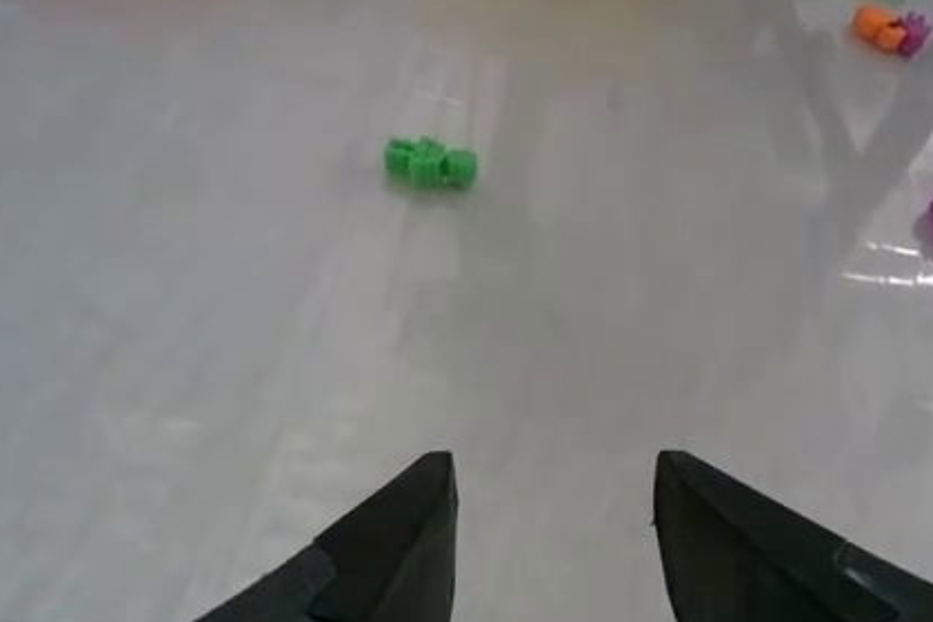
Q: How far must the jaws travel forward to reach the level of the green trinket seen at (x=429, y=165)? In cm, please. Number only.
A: 17.3
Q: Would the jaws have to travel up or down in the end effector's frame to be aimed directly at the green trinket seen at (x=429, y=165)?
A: up
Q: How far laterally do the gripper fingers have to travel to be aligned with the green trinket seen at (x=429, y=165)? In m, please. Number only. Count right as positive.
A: -0.032
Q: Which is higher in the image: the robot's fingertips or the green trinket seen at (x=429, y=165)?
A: the green trinket seen at (x=429, y=165)
